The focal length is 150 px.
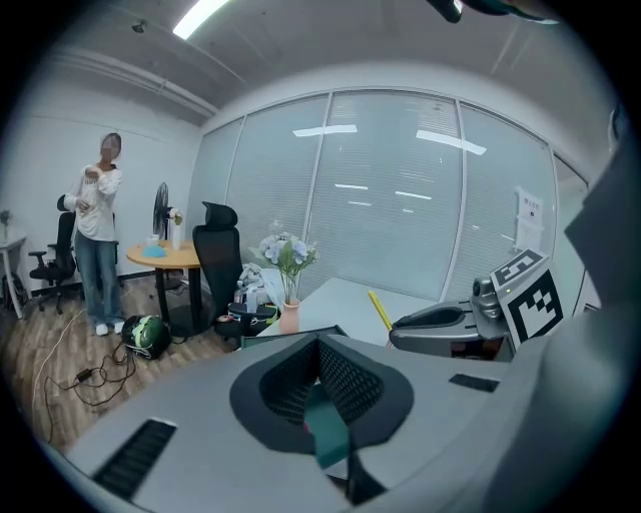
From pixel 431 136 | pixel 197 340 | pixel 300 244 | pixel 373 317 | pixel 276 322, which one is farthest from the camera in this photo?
pixel 197 340

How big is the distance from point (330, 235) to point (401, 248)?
0.533 m

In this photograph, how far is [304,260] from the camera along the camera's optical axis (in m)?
0.360

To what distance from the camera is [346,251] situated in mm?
1133

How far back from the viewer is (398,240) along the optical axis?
0.990 meters

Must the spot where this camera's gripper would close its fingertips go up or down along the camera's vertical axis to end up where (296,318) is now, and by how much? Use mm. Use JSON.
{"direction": "down", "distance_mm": 111}

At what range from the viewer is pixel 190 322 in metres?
1.186

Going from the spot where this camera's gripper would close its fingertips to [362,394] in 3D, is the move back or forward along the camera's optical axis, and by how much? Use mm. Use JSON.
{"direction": "back", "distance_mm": 58}

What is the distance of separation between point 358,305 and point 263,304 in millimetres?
660

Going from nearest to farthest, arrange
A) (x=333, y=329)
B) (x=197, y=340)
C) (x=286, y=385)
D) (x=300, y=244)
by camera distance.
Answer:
(x=286, y=385) → (x=300, y=244) → (x=333, y=329) → (x=197, y=340)

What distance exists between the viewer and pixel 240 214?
150.9 cm

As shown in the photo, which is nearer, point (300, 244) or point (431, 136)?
point (300, 244)

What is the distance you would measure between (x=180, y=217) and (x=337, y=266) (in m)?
1.407

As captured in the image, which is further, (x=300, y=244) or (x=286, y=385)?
(x=300, y=244)

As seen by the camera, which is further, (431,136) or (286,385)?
(431,136)

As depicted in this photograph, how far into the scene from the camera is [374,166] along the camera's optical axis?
39.25 inches

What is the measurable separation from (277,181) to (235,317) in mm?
1181

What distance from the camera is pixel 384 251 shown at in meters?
1.030

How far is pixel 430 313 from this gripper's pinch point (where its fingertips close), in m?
0.161

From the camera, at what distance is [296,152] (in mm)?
1208

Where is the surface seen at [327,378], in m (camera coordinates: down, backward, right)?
(0.078, -0.080, 0.004)

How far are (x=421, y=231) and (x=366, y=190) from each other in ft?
1.607

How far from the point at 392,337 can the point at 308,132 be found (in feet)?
5.181

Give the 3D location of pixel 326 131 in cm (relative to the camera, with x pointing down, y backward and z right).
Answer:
(-107.7, -109.6, 5.1)

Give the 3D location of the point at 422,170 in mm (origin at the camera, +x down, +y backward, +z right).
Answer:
(-607, -876, 728)

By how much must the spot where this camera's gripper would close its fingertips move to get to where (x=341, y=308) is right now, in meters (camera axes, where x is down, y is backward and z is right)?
(0.190, -0.565, 0.089)

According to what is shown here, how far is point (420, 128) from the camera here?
83.1 cm
